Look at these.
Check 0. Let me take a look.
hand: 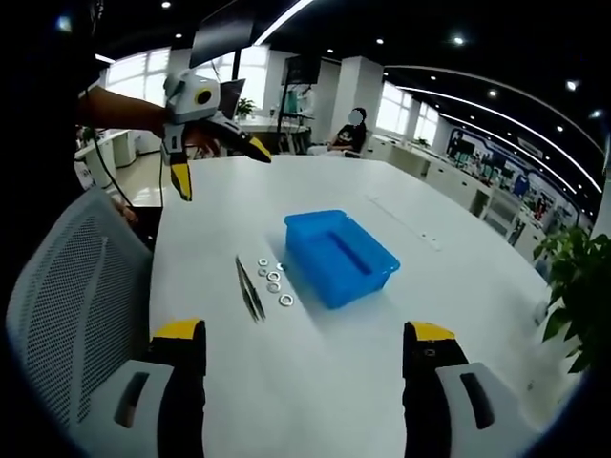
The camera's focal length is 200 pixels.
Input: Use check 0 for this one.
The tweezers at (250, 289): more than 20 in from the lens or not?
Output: Nope.
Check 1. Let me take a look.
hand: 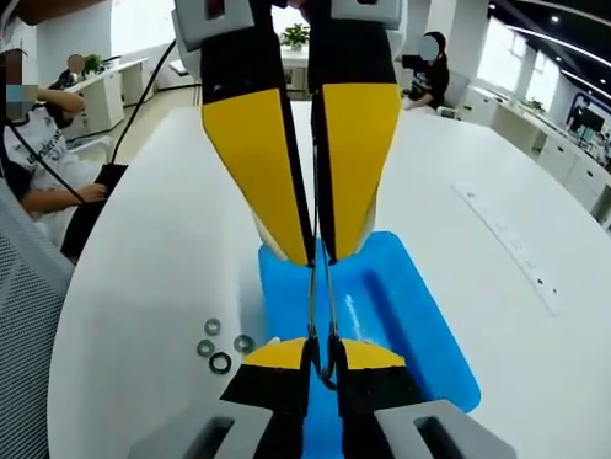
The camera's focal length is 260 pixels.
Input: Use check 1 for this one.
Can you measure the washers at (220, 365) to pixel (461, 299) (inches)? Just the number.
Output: 9.5
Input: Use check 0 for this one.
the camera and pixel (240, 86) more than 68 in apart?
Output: Nope.
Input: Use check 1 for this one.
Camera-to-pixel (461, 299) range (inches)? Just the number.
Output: 9.2
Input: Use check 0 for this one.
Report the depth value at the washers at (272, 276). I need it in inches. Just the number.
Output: 11.5
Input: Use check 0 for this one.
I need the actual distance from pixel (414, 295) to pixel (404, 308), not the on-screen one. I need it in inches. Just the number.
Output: 1.6
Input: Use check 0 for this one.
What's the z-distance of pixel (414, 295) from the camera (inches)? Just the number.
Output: 11.7
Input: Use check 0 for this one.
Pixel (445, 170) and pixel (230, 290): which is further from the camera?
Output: pixel (445, 170)
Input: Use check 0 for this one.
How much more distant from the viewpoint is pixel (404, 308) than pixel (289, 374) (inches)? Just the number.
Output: 3.8
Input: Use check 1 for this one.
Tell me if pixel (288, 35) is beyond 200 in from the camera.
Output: Nope.
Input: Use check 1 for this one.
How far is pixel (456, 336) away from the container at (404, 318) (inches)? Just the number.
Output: 2.5
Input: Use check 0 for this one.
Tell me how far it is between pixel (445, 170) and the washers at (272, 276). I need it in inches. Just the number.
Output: 104.7
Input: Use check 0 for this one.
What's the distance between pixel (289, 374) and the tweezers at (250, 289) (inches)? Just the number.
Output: 5.1
